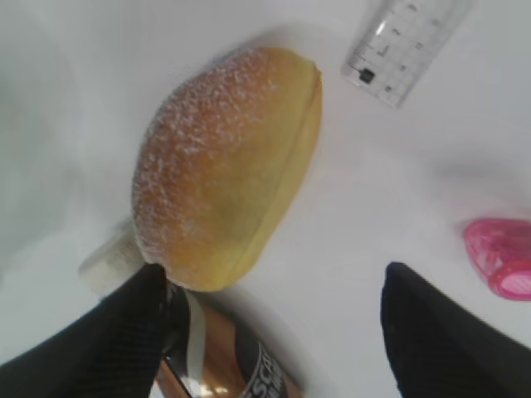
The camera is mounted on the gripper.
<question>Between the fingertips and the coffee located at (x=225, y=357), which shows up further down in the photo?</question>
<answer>The coffee located at (x=225, y=357)</answer>
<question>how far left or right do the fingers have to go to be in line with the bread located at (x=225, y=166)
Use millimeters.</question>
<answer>Left by 16 millimeters</answer>
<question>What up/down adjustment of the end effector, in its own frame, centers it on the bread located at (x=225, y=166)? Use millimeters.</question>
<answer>Up by 30 millimeters</answer>
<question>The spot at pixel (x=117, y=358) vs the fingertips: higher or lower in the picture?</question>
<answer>Lower</answer>
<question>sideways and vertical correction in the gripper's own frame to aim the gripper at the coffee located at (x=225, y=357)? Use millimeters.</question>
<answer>Left by 24 millimeters and down by 85 millimeters</answer>
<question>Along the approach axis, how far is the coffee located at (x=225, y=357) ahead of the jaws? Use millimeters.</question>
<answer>63 millimeters</answer>
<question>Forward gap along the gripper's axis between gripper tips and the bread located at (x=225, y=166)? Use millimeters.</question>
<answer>30 millimeters</answer>
